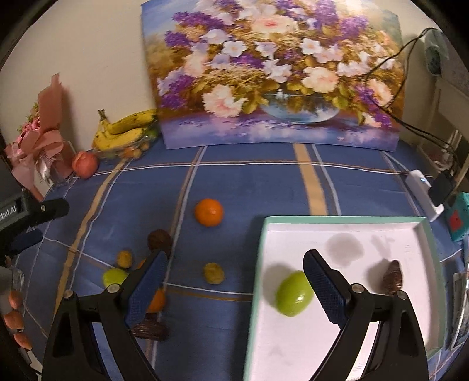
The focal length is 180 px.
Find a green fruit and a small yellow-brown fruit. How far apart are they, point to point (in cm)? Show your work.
Green fruit: at (294, 293), depth ≈ 15.0 cm
Small yellow-brown fruit: at (213, 273), depth ≈ 19.0 cm
Difference across the image ≈ 8.1 cm
Depth difference = 19.0 − 15.0 = 4.0 cm
Distance = √(difference across the image² + depth difference²) = √(8.1² + 4.0²) = 9.0 cm
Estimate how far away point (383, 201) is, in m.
0.23
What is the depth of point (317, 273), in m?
0.09
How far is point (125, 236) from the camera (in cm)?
25.2
